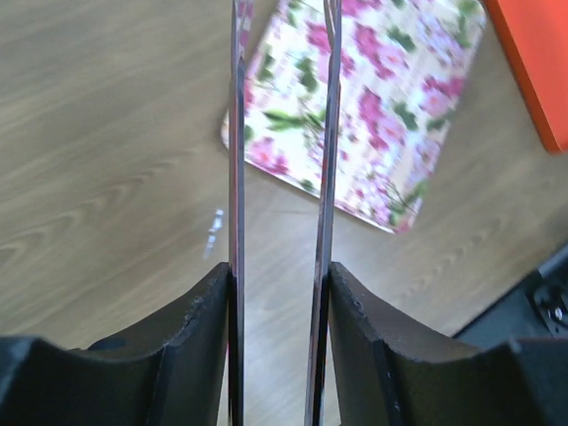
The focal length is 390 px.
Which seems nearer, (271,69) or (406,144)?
(271,69)

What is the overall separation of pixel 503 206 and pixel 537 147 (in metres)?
0.09

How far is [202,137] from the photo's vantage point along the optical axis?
1.196ft

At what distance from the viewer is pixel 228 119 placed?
363 millimetres

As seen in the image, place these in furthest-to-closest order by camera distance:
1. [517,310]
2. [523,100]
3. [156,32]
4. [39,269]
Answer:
[523,100] → [517,310] → [156,32] → [39,269]

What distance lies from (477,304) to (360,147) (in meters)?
0.22

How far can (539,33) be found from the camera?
19.26 inches

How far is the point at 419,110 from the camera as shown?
429 mm

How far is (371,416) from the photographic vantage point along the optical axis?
0.07 metres

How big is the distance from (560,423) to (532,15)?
60.4cm

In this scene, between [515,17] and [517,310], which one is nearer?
[517,310]

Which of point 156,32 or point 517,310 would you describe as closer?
point 156,32

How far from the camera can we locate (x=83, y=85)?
1.118 ft

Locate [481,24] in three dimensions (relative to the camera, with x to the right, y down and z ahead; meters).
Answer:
(0.228, -0.218, 0.449)

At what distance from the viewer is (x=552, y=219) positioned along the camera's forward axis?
47.4 centimetres

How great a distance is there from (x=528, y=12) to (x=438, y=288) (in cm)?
36.6

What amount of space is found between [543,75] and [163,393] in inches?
22.87

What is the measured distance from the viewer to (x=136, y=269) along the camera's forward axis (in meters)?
0.34

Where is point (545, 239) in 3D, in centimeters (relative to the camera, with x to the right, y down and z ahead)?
(32.0, 3.3, 46.8)

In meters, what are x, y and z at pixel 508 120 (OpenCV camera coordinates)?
(0.271, -0.112, 0.467)

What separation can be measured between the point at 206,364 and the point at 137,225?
10.62 inches

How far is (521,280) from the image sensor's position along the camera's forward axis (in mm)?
453

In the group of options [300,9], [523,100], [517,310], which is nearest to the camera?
[300,9]
